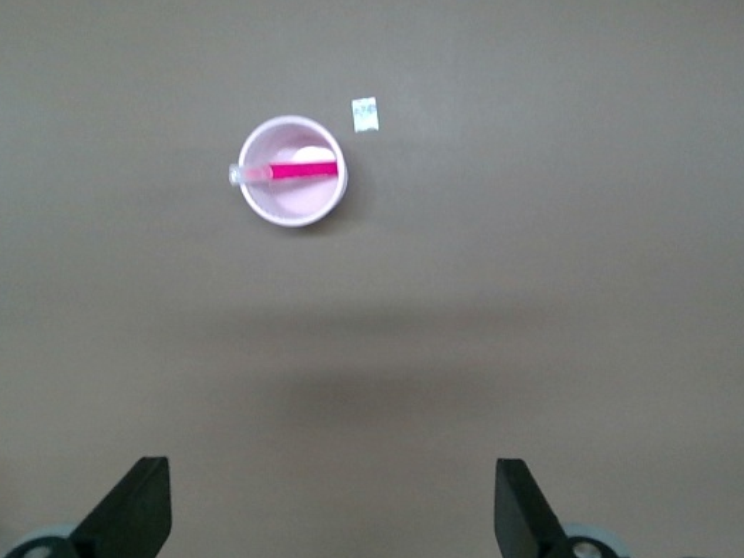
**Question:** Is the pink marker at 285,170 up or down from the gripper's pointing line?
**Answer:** Up

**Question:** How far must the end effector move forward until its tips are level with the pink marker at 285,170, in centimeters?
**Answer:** Approximately 37.7 cm

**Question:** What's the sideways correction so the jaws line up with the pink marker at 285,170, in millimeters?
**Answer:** Left: 72 mm

